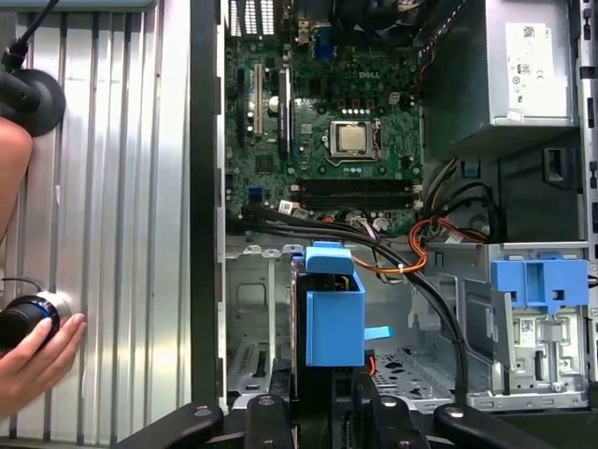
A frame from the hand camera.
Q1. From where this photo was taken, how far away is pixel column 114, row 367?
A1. 453 millimeters.

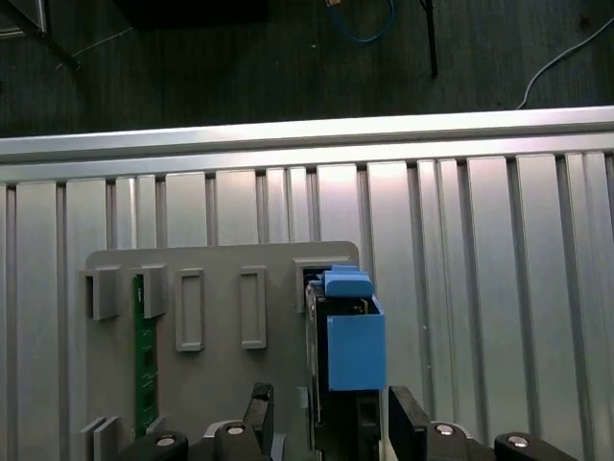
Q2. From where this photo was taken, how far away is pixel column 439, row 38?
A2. 1164 millimeters.

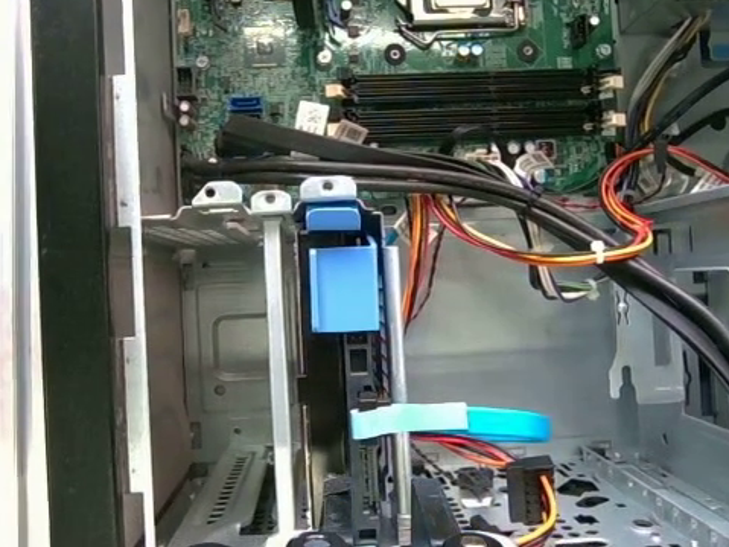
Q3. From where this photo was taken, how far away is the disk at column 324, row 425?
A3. 191 millimeters.

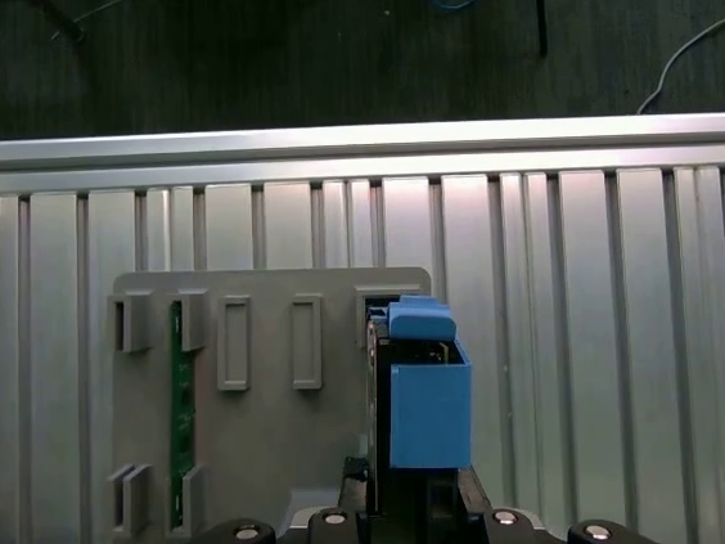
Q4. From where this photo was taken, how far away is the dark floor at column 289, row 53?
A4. 1184 millimeters.

